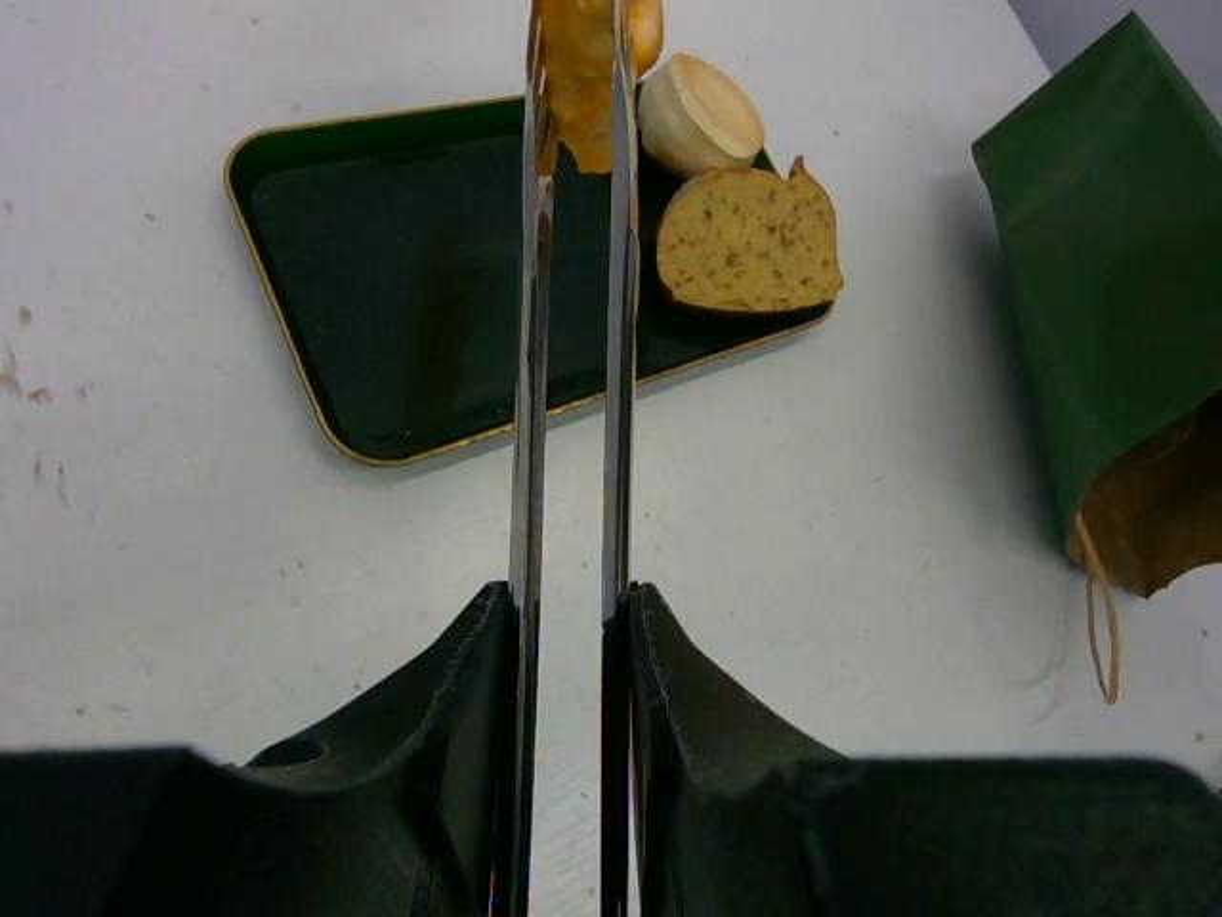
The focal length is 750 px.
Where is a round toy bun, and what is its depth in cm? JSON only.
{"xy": [697, 115], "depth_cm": 41.3}
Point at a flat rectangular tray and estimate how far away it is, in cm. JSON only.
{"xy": [382, 287], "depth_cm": 37.2}
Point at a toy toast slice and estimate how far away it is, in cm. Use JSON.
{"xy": [749, 243], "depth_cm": 41.9}
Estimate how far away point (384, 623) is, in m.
0.33
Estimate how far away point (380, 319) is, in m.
0.37
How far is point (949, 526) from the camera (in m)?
0.47
